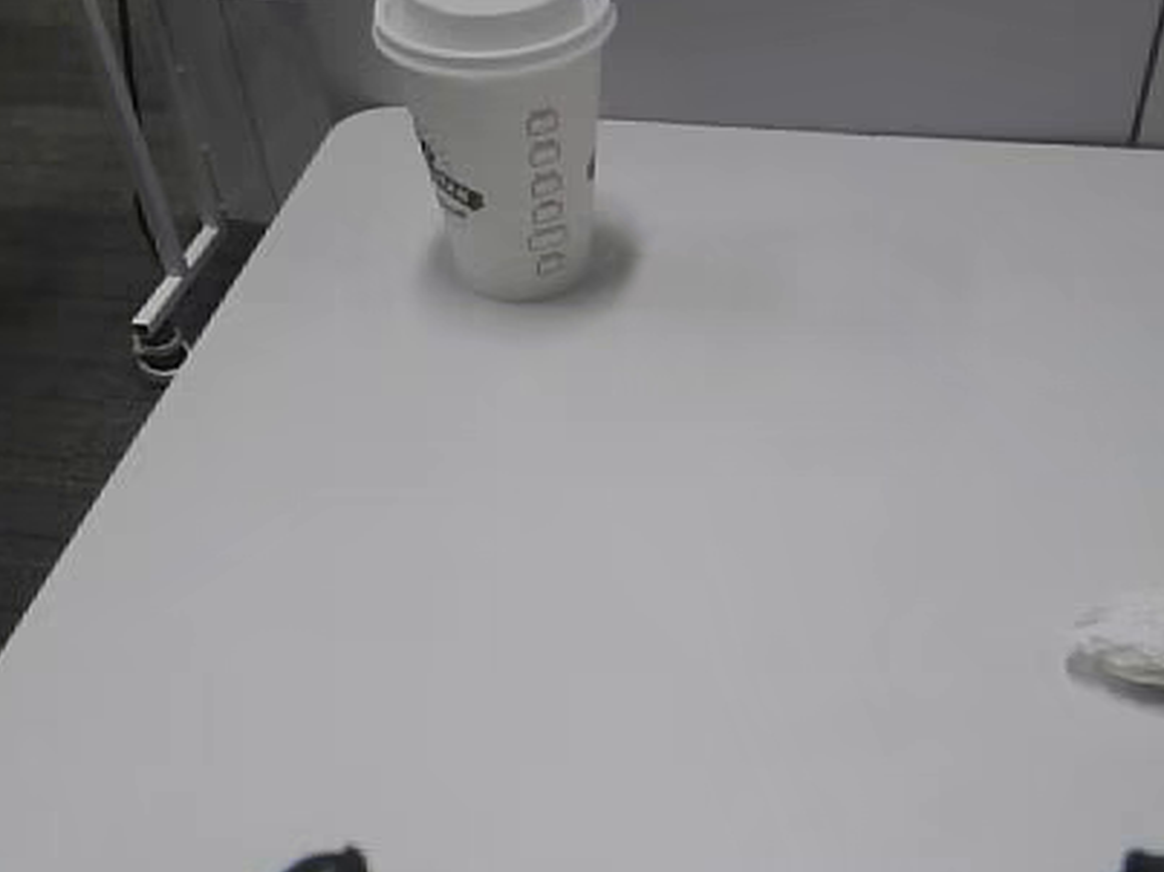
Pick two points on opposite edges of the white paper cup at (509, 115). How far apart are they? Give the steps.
Physical size ≈ 7.4 cm
Edges: (421, 148), (598, 84)
Size in pixels = sqrt((598 - 421)^2 + (148 - 84)^2) = 188 px
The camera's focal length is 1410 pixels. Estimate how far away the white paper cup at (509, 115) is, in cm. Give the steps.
Depth = focal length * physical size / size in pixels = 1410 * 7.4 / 188 = 55.5 cm
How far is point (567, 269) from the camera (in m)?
0.601
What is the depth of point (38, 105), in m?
2.230
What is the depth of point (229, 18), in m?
1.737
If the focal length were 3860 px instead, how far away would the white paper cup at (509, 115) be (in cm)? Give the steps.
Depth = focal length * physical size / size in pixels = 3860 * 7.4 / 188 = 151.9 cm
